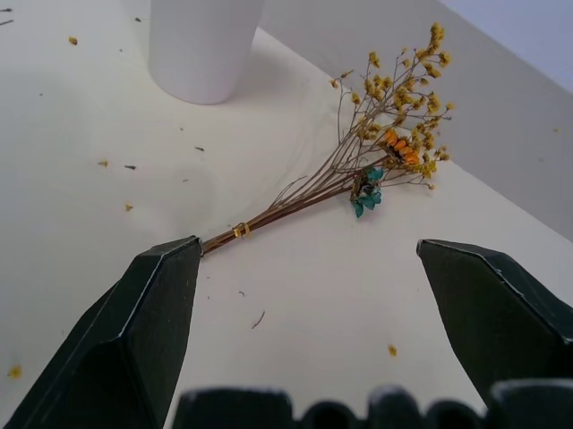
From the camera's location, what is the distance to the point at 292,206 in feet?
0.932

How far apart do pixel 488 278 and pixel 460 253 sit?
1.1 centimetres

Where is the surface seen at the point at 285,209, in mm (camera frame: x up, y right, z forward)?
(3, 2, 277)

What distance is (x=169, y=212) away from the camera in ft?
0.794

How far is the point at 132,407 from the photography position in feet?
0.207

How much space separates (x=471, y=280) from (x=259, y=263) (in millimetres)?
181

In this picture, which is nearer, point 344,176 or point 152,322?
point 152,322

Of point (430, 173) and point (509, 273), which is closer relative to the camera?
point (509, 273)

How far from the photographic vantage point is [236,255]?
24.5 centimetres

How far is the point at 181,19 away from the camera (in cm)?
23.2

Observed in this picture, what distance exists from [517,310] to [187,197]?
0.220 meters

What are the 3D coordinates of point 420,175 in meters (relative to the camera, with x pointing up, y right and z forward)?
(0.041, 0.148, 0.380)

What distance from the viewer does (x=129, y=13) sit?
0.329 m

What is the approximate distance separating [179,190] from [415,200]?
0.232 m

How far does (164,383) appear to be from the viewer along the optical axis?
0.072m

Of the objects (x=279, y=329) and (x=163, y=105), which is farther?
(x=163, y=105)

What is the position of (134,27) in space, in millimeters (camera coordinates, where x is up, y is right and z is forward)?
(172, -136, 323)

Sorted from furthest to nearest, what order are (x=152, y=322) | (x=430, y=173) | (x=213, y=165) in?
1. (x=430, y=173)
2. (x=213, y=165)
3. (x=152, y=322)

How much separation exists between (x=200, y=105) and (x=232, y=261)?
146 mm

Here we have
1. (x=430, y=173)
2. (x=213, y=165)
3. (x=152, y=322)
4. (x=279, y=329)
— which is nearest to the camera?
(x=152, y=322)

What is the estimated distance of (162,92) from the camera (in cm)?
29.4

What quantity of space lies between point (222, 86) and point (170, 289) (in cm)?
24.9

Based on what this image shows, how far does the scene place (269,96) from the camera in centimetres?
34.9
